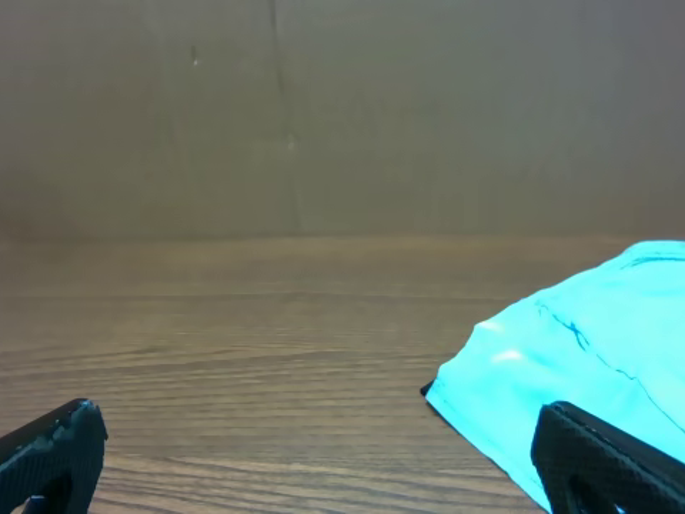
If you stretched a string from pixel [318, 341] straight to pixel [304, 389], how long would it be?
6.3 centimetres
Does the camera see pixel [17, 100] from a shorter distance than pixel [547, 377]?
nope
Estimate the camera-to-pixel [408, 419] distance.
33.5 centimetres
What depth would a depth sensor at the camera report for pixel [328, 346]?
41.5 centimetres
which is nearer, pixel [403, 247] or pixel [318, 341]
pixel [318, 341]
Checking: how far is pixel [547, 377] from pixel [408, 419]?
10.4 centimetres
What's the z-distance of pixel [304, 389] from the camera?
36.6 centimetres
